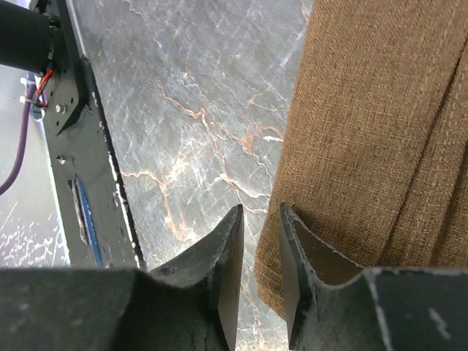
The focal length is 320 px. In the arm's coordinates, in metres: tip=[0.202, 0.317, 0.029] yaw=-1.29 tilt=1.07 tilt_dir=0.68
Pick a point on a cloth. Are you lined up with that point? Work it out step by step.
Cloth: at (426, 177)
Where the gripper would land if lowered straight down: (279, 210)
Error right in the image ~ 0.069 m
Error up in the image ~ 0.015 m
Image right, in the arm's axes = (cos(yaw), sin(yaw)) = (cos(-1.29), sin(-1.29)) = (0.277, -0.961)
Image up, in the arm's axes = (-sin(yaw), cos(yaw)) = (0.961, 0.277)
Move = error right * image right + error up * image up = 0.069 * (0.277, -0.961) + 0.015 * (0.961, 0.277) = (0.034, -0.062) m
New position = tip + move = (0.202, 0.317) + (0.034, -0.062) = (0.236, 0.255) m
Distance to move = sqrt(0.034**2 + (-0.062)**2) = 0.071 m
Lined up (within 0.02 m)? 0.071 >= 0.02, so no
